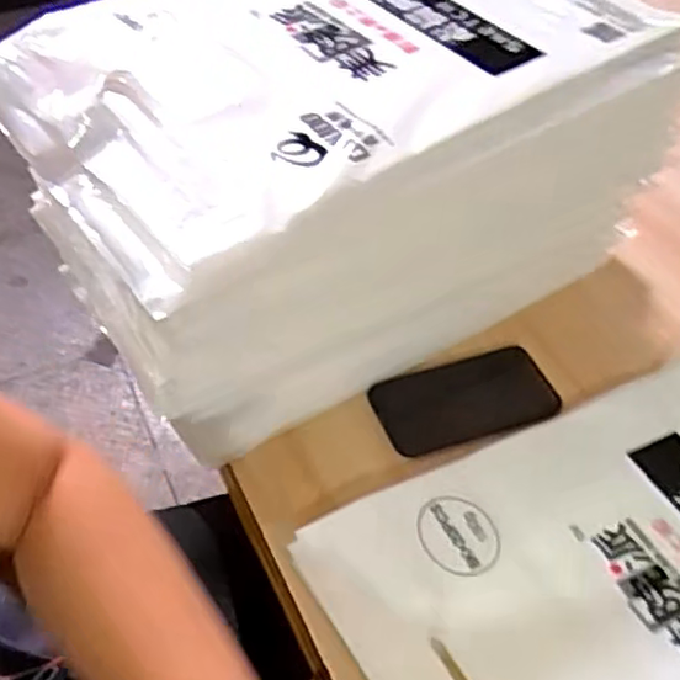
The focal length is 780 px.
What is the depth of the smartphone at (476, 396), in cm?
66.3
